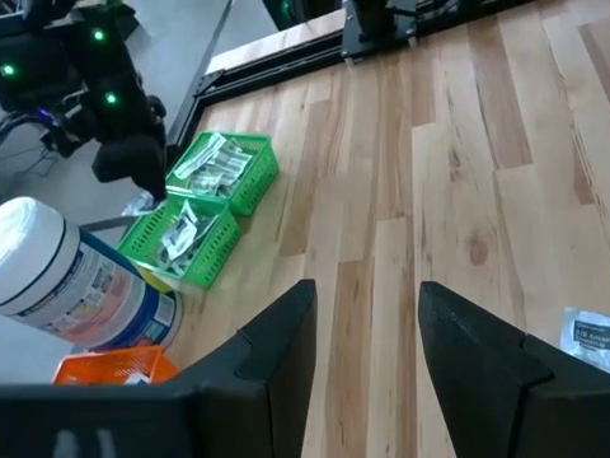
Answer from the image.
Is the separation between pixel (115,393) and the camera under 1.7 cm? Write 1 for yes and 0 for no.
0

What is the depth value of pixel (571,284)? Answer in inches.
13.4 in

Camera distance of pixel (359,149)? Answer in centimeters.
55.9 cm

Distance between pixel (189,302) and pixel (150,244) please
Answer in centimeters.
12.1 cm

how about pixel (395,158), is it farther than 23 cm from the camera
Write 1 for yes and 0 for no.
1

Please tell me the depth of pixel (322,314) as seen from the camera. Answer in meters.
0.440 m

